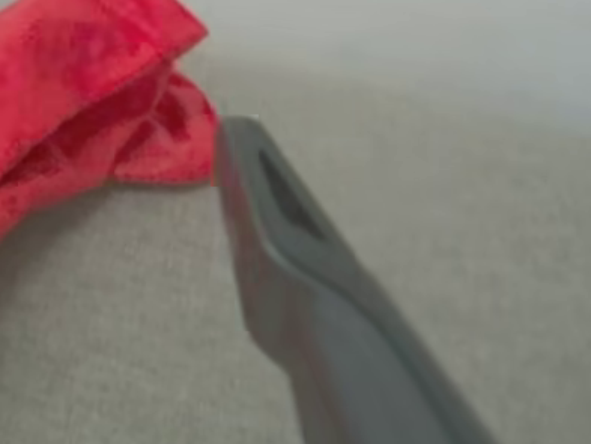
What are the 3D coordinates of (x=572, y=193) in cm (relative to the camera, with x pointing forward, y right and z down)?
(31.3, 9.8, -1.3)

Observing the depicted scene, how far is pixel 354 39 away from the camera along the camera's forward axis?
48.1cm

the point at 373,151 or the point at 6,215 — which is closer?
the point at 6,215

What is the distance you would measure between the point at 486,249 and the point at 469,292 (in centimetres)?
2.3

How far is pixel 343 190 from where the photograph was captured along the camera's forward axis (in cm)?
28.1

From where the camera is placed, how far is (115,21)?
22.1 cm

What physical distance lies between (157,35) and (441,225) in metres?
0.118

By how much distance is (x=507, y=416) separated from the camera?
232 mm

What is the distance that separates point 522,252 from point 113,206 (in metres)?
0.136

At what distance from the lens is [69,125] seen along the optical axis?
21.9 centimetres

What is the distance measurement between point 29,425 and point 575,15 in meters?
0.393

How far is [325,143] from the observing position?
297 millimetres

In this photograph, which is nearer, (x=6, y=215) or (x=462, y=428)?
(x=462, y=428)

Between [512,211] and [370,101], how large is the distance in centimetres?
7.1

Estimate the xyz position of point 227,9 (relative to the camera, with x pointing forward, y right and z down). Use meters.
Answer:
(0.469, -0.040, -0.135)

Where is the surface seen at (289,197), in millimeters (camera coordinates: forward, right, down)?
(94, -1, -3)

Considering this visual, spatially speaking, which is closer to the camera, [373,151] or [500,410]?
[500,410]

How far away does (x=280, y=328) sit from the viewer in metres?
0.088

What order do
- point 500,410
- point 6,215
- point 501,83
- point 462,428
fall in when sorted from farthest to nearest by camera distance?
point 501,83, point 500,410, point 6,215, point 462,428

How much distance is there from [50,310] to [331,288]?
14.6 centimetres

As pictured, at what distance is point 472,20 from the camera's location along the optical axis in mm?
469

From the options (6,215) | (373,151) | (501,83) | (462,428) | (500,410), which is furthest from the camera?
(501,83)

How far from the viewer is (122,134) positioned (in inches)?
9.29
